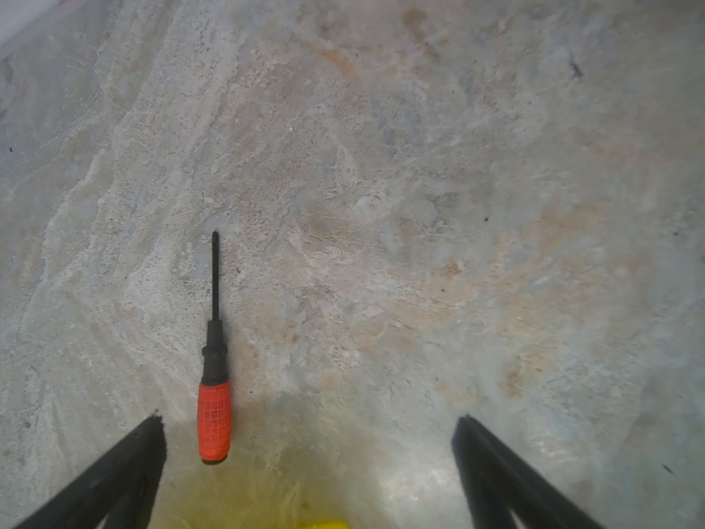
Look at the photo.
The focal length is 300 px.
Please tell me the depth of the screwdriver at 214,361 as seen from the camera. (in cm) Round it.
Maybe 17 centimeters.
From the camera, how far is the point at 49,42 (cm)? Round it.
Roughly 17 centimeters.
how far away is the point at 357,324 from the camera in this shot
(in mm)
It's about 172 millimeters away.
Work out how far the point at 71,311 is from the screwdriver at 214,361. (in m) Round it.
Somewhere around 0.11 meters.
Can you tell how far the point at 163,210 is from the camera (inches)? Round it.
Depth: 7 inches.
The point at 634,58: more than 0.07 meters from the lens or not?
yes
